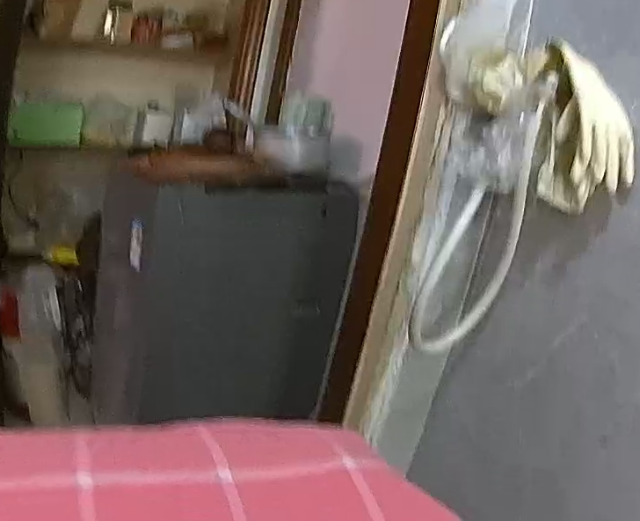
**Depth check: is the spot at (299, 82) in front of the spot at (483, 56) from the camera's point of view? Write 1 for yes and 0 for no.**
0

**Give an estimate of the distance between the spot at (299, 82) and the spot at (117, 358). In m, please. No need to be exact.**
1.0

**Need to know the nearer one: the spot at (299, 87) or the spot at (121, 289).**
spot at (121, 289)

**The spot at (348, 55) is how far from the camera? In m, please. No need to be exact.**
1.4

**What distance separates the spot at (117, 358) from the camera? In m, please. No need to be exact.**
1.3

